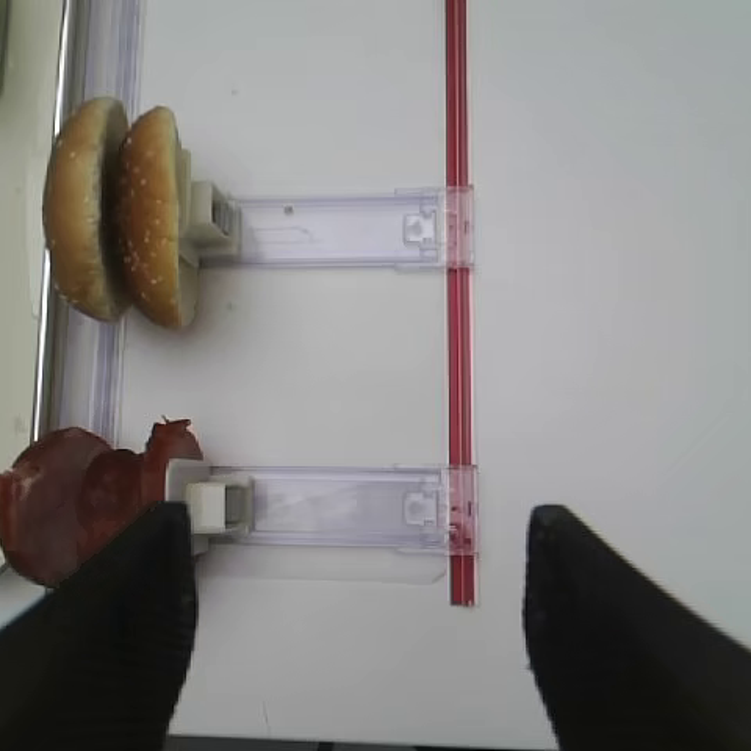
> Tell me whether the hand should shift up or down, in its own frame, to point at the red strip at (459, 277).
down
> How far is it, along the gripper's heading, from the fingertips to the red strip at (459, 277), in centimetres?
about 24.1 cm
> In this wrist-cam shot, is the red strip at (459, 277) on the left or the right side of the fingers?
right
